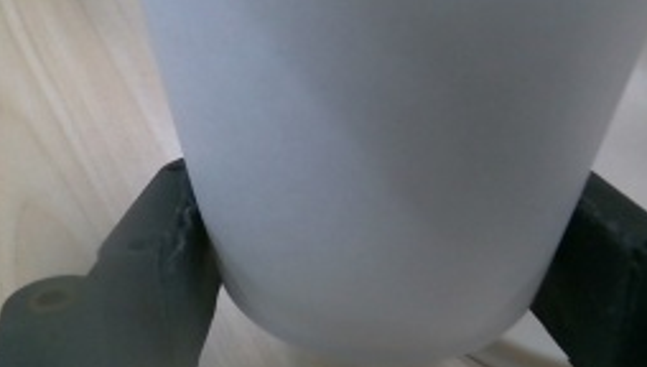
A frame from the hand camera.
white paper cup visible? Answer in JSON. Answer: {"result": true}
